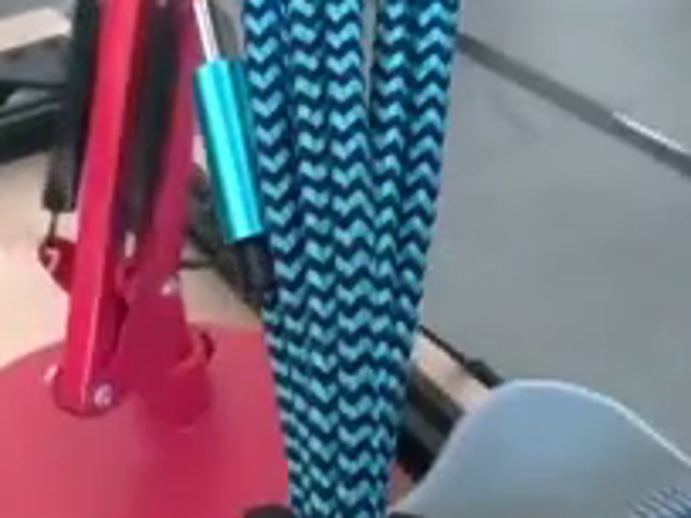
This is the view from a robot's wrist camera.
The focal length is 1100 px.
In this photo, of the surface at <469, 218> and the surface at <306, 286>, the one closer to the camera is the surface at <306, 286>.
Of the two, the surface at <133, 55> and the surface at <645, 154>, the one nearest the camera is the surface at <133, 55>.
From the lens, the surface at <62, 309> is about 43cm away.
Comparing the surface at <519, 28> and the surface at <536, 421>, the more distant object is the surface at <519, 28>.
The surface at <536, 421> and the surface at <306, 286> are 17cm apart.
